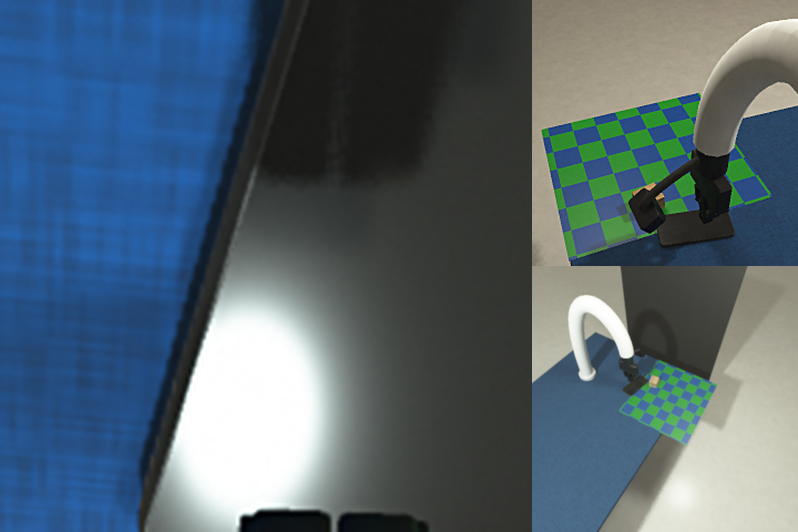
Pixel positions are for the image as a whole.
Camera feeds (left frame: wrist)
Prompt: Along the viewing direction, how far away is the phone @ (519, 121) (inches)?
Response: 5.4

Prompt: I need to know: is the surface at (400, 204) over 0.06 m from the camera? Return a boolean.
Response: True

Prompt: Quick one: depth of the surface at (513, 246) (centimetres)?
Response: 14.9

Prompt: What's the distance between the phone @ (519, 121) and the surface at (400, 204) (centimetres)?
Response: 1.9

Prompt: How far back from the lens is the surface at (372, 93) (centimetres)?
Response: 13.5

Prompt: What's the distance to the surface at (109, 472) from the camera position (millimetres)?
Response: 189

